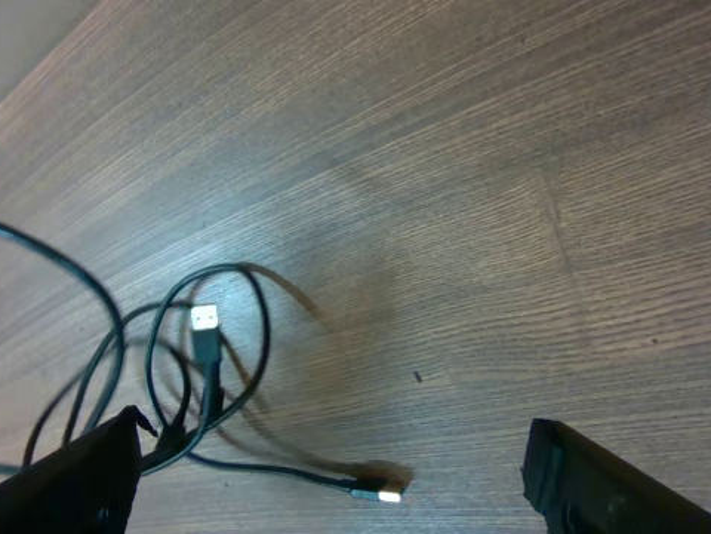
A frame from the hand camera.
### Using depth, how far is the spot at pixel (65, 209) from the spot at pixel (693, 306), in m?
Approx. 0.483 metres.

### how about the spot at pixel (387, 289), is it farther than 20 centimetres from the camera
Yes.

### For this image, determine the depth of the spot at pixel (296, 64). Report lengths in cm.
Approx. 31.6 centimetres.

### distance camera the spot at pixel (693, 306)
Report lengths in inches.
Approx. 8.6 inches.

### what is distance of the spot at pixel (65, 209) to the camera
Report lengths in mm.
Approx. 439 millimetres.

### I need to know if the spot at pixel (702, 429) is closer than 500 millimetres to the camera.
Yes.

